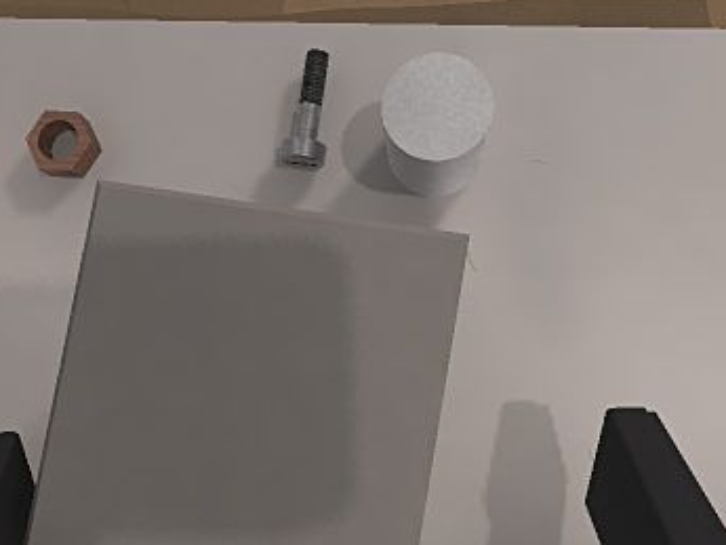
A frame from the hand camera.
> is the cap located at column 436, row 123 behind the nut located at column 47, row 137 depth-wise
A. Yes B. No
B.
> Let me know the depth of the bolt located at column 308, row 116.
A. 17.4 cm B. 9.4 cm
A.
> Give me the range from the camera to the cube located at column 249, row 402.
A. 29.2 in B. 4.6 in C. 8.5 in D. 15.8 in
B.
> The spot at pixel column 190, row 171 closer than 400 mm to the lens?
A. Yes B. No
A.
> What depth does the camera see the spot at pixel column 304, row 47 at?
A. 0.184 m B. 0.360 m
A.
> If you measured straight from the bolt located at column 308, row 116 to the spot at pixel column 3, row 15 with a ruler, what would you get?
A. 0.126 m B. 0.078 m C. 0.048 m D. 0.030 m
B.
